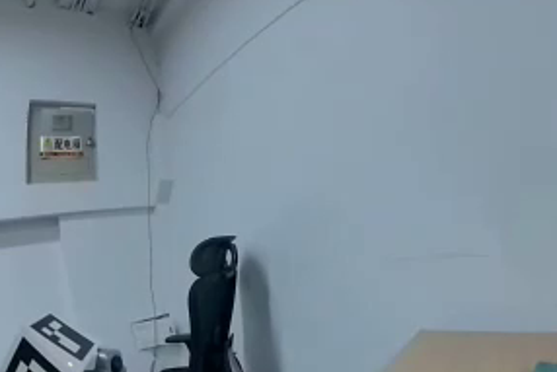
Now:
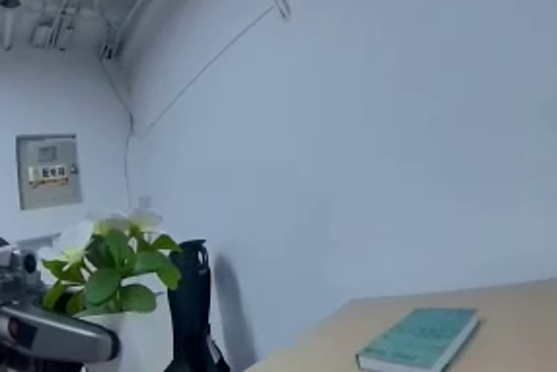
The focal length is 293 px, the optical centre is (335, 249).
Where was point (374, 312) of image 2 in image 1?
[463, 355]
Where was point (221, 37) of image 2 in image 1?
[274, 5]
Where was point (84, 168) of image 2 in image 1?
[101, 143]
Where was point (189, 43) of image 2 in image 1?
[235, 12]
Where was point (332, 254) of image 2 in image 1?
[397, 271]
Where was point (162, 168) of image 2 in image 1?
[189, 150]
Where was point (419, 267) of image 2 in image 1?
[510, 299]
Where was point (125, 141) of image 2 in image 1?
[150, 118]
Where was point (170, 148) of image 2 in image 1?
[200, 129]
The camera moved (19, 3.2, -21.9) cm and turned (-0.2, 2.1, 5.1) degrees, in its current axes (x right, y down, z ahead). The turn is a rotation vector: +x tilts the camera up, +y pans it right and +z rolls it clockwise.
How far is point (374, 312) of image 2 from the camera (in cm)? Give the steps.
In image 1: (463, 355)
Lens distortion: too large to triangulate
Estimated depth ≈ 90.1 cm
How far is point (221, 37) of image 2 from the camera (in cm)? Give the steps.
In image 1: (274, 5)
Lens distortion: too large to triangulate
Estimated depth ≈ 131.7 cm
